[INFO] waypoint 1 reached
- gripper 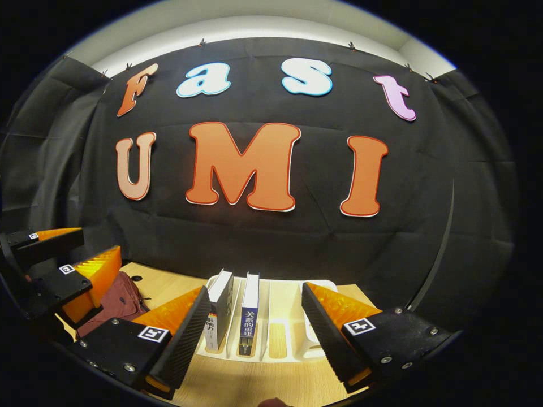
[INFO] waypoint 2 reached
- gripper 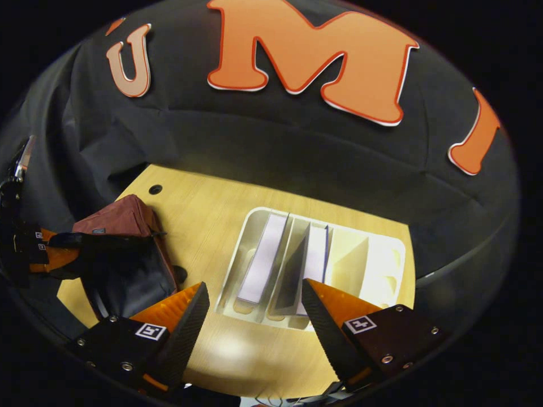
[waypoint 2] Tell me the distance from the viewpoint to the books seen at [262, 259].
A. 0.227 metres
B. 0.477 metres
A.
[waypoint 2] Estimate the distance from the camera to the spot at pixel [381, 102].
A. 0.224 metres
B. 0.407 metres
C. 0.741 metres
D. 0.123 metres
A.
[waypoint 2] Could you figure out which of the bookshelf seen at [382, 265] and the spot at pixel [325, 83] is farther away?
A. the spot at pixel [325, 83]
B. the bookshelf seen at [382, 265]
B.
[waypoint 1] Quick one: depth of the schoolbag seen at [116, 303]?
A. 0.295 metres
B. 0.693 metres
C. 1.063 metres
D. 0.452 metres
A.
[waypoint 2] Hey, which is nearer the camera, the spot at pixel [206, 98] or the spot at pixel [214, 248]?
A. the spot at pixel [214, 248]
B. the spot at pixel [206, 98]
B.
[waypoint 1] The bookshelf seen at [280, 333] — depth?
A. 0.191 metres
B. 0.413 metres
B.
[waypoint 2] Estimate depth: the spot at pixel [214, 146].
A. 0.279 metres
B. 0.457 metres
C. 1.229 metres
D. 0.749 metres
B.
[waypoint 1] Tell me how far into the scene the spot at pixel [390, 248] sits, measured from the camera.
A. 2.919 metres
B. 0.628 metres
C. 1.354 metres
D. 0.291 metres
B.
